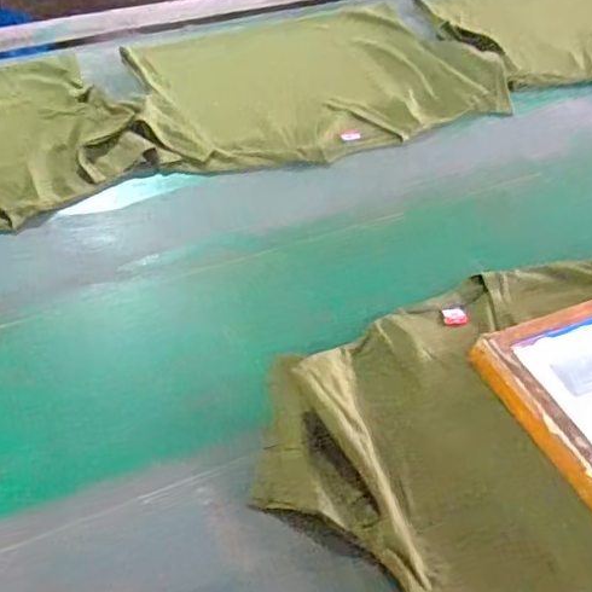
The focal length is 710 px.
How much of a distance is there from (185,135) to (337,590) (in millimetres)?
676

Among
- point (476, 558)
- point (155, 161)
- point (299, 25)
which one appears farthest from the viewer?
point (299, 25)

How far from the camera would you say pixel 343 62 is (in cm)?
127.7

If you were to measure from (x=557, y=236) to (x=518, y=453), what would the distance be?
0.719m

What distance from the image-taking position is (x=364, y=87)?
120.0 centimetres

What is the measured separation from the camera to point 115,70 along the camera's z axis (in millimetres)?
1150

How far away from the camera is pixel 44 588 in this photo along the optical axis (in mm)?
621

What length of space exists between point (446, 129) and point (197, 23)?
57.1cm

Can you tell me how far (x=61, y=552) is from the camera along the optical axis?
642 mm

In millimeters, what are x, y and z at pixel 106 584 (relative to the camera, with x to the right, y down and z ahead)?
(-174, 265, 631)

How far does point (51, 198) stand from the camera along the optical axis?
0.931 metres

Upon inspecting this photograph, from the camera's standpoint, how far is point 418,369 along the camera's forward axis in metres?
0.785

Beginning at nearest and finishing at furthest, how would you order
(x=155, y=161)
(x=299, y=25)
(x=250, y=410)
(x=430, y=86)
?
(x=250, y=410), (x=155, y=161), (x=430, y=86), (x=299, y=25)

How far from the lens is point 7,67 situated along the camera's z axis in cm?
112.1

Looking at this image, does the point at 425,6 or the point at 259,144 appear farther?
the point at 425,6

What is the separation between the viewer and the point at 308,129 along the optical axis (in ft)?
3.599

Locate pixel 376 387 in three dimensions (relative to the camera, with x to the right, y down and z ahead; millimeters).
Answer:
(88, 101, 777)

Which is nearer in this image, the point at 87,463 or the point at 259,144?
the point at 87,463

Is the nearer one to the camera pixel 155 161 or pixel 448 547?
pixel 448 547

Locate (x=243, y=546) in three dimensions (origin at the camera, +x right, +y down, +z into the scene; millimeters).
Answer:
(-49, 236, 653)

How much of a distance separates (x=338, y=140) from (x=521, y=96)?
377 mm

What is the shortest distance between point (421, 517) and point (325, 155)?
574 millimetres

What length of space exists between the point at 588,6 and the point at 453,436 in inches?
42.91
